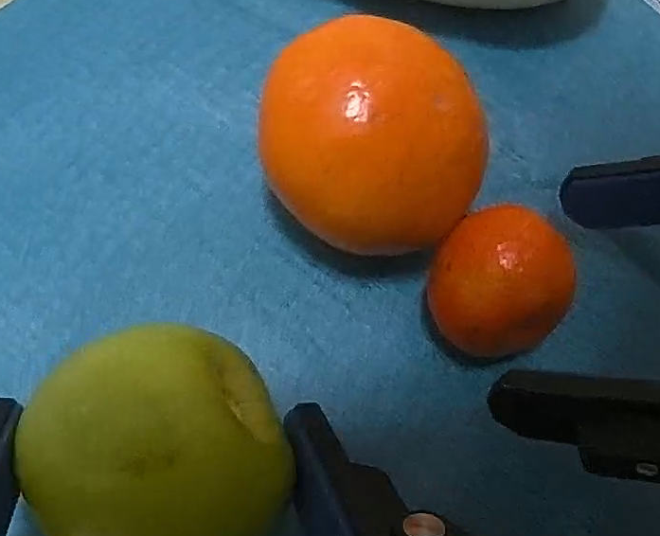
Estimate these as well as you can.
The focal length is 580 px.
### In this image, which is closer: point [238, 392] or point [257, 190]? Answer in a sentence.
Point [238, 392] and point [257, 190] differ in depth, and the closer of them is point [238, 392].

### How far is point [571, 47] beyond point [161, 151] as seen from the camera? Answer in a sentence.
The additional distance from the camera to point [571, 47], beyond point [161, 151], is 4.9 cm.

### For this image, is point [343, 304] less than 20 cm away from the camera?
Yes

